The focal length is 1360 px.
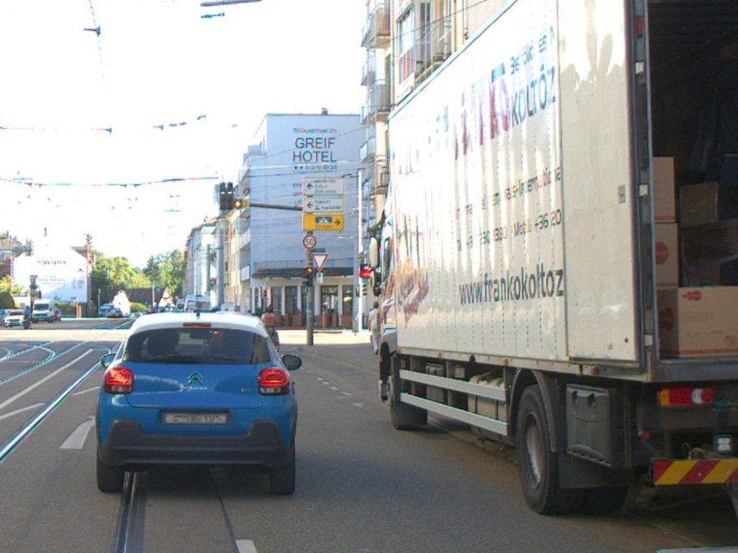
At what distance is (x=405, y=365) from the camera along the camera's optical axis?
17.9m

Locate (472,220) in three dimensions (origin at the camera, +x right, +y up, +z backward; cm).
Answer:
(96, 50, -1314)

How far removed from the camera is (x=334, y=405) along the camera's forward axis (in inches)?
902

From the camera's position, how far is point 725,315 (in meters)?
11.1

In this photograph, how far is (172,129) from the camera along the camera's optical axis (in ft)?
106

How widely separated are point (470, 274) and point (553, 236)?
2888 mm

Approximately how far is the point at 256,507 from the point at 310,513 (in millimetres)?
467

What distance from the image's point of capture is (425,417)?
17.7 m

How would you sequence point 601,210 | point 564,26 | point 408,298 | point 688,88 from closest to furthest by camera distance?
point 601,210 < point 564,26 < point 688,88 < point 408,298

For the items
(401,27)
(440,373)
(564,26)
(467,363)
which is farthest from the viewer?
(401,27)

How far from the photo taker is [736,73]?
12.0 metres

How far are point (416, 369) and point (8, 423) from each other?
5.67 meters

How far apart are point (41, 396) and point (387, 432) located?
803cm

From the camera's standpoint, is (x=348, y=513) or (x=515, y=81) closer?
(x=348, y=513)

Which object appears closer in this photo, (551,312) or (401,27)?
(551,312)

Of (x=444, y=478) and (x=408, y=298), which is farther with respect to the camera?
(x=408, y=298)

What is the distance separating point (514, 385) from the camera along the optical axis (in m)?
12.0

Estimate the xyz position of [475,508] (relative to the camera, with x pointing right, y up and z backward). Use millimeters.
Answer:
(862, -1810, -11244)

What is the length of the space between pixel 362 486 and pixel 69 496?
2756 millimetres

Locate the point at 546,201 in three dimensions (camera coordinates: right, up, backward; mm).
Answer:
(1328, 537, -10538)

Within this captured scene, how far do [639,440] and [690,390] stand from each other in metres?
0.86

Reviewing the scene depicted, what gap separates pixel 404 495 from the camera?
468 inches

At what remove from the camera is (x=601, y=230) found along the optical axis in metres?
9.00
